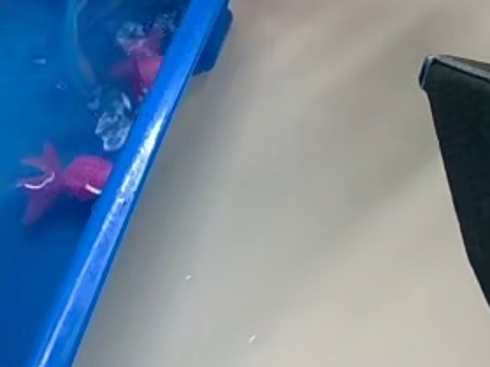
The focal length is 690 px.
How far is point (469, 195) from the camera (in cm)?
8.7
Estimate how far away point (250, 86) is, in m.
0.289
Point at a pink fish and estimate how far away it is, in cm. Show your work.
Location: (81, 181)
Endpoints: (23, 188), (104, 159)
Apparent size = √((104 - 23)² + (188 - 159)²) = 86 px
Physical size ≈ 2.9 cm
Distance from the camera = focal length · physical size / apparent size = 690 · 2.9 / 86 = 23.3 cm
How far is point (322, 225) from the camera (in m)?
0.251
